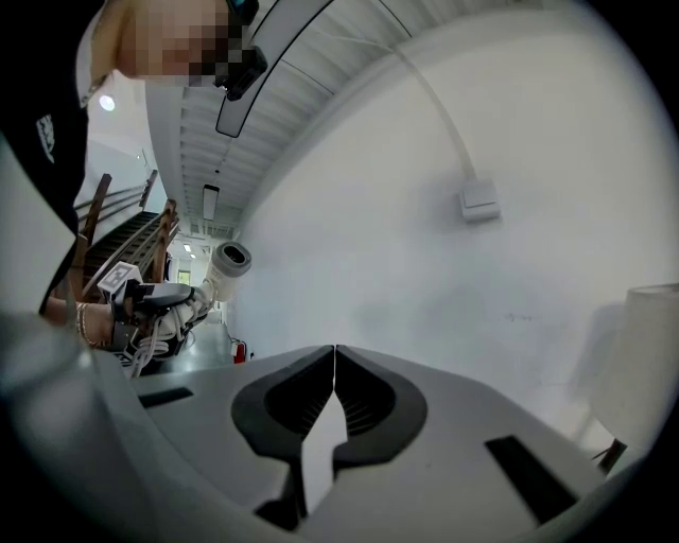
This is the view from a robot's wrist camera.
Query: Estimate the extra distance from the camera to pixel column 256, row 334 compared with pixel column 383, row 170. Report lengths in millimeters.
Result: Approx. 1067 mm.
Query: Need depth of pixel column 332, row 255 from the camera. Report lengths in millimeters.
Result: Approx. 718 mm.
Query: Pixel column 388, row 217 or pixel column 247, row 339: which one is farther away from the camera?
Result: Pixel column 247, row 339.
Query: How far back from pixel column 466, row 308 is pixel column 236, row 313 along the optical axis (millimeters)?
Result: Approx. 2538 mm.
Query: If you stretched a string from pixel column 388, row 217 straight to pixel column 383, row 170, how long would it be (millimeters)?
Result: Approx. 208 mm.
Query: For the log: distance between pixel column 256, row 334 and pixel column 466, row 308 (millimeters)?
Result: Approx. 1884 mm.
